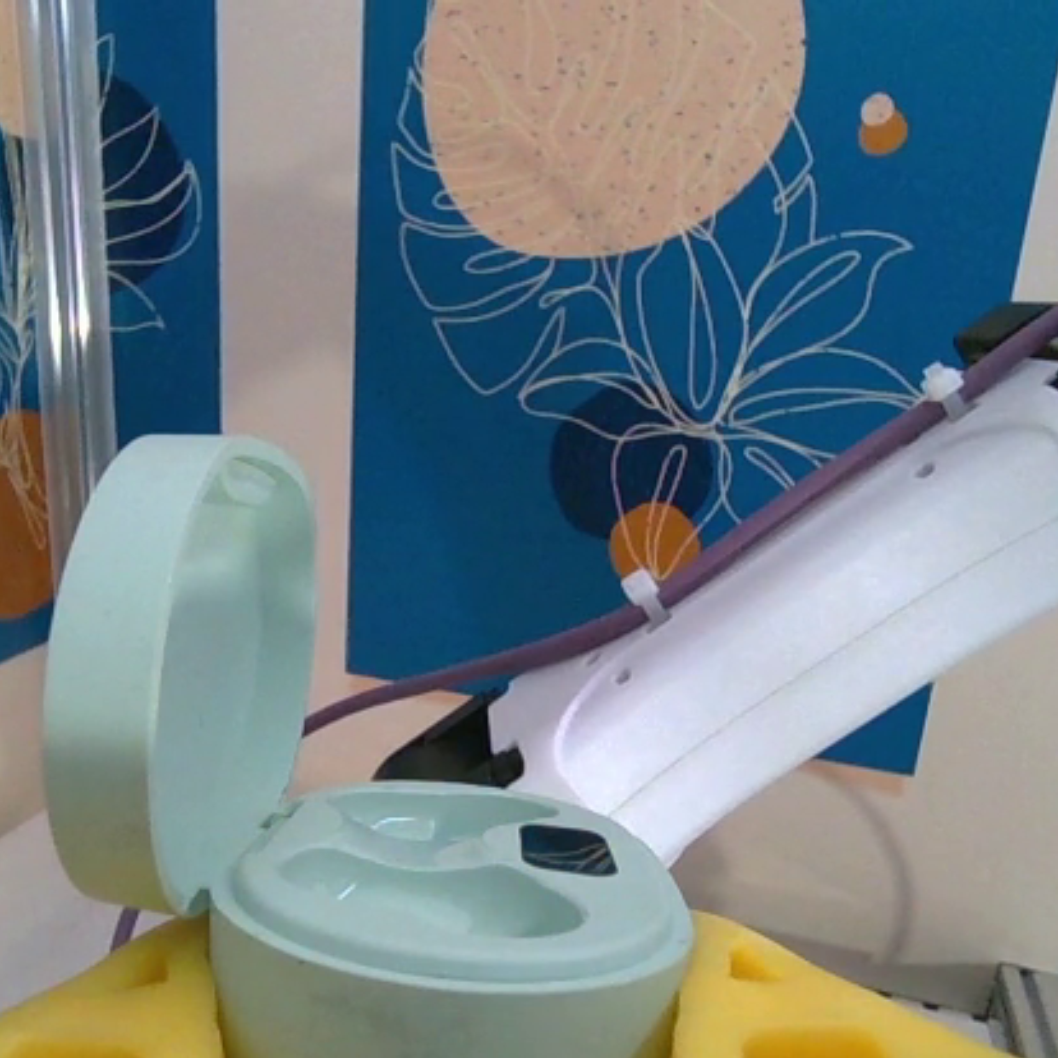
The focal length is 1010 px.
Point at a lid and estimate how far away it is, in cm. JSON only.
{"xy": [223, 560], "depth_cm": 10.0}
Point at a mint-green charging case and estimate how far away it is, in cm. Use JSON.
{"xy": [451, 959], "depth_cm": 6.7}
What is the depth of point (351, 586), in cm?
77.9
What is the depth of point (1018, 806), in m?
0.650
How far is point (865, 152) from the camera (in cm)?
59.0
